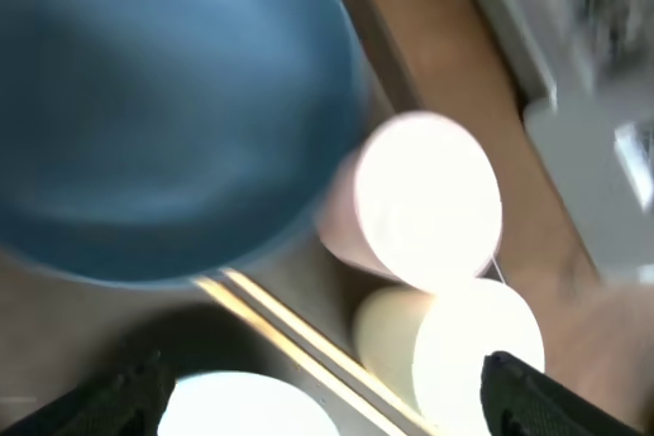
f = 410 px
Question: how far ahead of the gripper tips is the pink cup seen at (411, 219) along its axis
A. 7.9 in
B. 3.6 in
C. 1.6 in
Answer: B

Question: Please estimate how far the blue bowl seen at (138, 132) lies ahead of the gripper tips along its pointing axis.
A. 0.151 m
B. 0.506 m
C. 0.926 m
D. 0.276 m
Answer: A

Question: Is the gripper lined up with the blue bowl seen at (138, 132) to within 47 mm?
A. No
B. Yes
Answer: A

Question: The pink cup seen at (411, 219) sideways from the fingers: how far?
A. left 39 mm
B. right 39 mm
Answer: B

